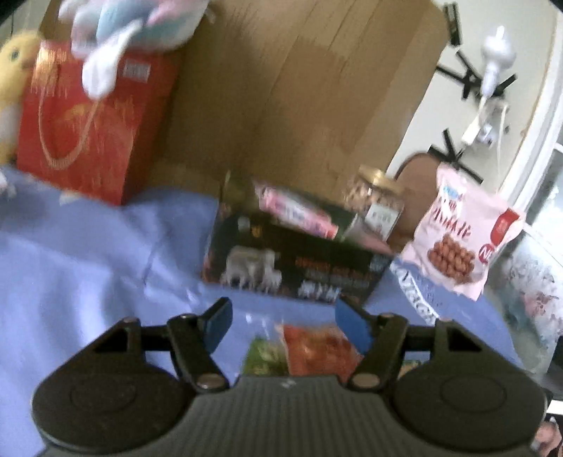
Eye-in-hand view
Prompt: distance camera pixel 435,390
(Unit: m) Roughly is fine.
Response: ~0.05 meters

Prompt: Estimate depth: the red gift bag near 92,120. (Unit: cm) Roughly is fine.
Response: ~21 centimeters

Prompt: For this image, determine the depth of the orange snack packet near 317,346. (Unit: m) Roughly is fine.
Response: ~0.20 meters

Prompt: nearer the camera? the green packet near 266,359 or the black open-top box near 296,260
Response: the green packet

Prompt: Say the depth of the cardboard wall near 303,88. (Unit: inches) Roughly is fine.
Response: ~14 inches

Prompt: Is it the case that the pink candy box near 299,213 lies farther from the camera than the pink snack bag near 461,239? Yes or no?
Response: no

